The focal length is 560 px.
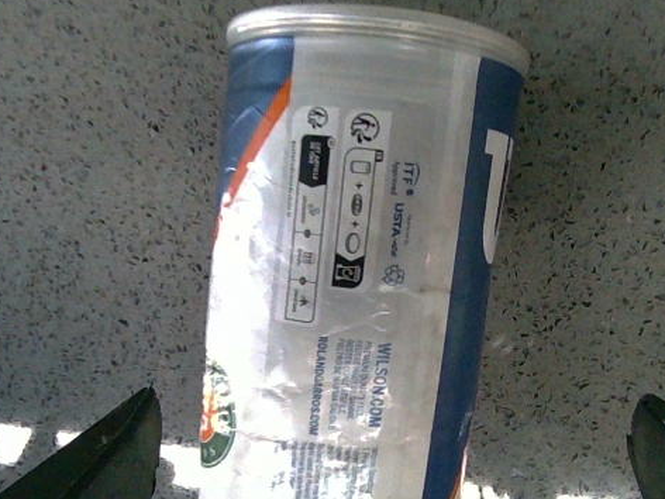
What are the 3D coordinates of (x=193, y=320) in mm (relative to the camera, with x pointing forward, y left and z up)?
(208, 51, -27)

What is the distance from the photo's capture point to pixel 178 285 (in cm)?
20.8

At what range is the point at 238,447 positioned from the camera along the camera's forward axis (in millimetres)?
125

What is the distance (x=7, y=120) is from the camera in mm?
220

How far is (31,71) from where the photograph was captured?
215 millimetres

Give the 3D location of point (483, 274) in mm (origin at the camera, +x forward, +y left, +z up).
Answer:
(125, -34, -6)

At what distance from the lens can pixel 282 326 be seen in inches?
4.68

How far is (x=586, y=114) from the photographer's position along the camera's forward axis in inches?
6.68

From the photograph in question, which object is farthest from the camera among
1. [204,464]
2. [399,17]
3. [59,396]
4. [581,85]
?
[59,396]

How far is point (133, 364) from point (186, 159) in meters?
0.082

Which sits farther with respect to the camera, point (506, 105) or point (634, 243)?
point (634, 243)

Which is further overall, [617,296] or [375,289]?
[617,296]

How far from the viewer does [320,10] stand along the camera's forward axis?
0.110m

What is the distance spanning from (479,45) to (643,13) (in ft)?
0.278

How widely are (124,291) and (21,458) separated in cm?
9.2

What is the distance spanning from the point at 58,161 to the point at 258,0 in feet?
0.317

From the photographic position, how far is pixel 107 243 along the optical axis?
0.214 metres

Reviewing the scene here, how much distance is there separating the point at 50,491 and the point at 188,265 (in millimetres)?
140

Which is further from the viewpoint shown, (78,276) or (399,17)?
(78,276)

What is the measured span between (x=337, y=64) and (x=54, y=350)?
0.581 ft

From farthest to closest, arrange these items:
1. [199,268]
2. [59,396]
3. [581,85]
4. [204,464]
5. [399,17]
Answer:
[59,396] → [199,268] → [581,85] → [204,464] → [399,17]

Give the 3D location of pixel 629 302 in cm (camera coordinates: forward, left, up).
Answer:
(17.1, -9.2, -1.6)

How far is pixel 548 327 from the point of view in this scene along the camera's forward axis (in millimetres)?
177
